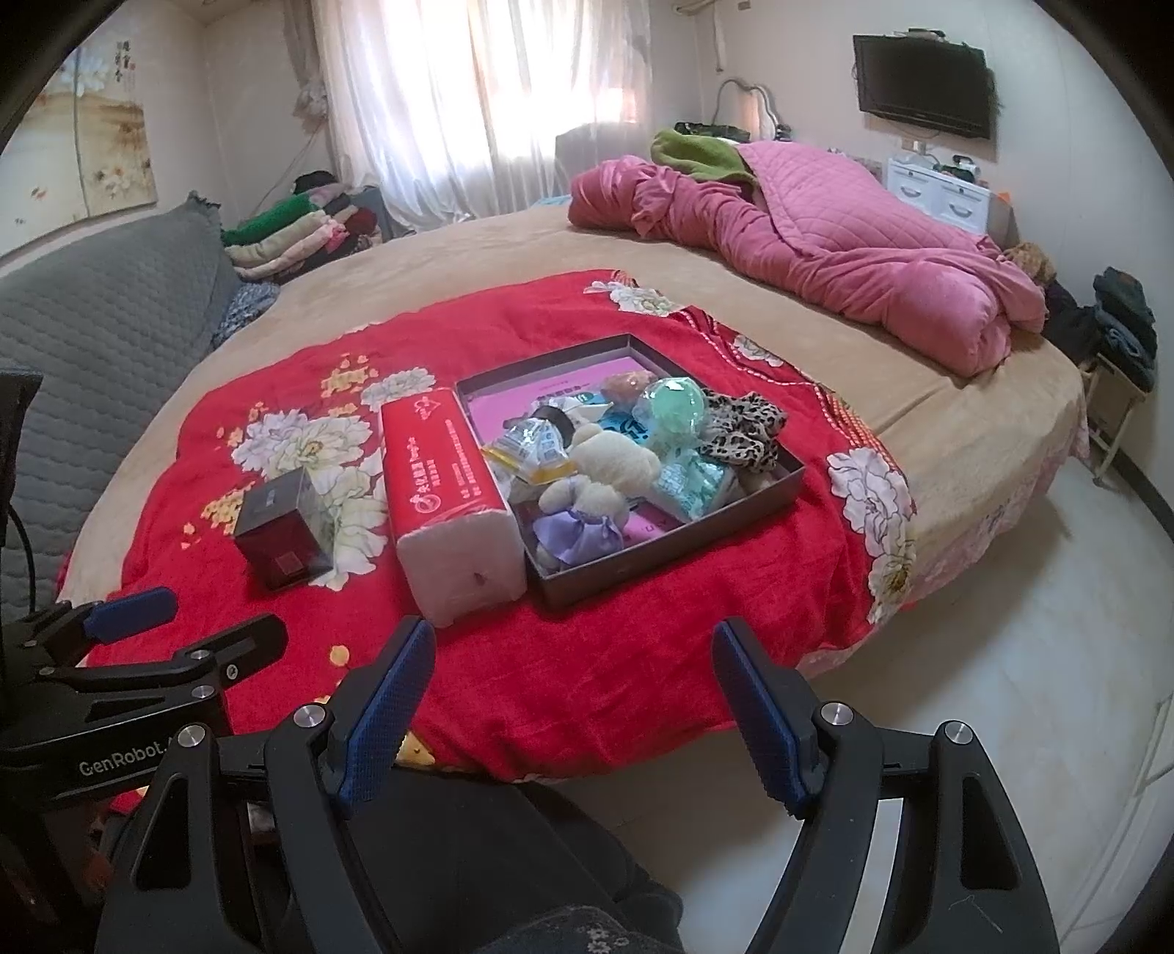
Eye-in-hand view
If I add a logo on one half, which half keeps it off the part of the open tray at (784, 475), right or left? Left.
Which way, right or left, should the open tray at (784, 475) be pushed, as seen from the camera, to bring it to the middle of the picture? Left.
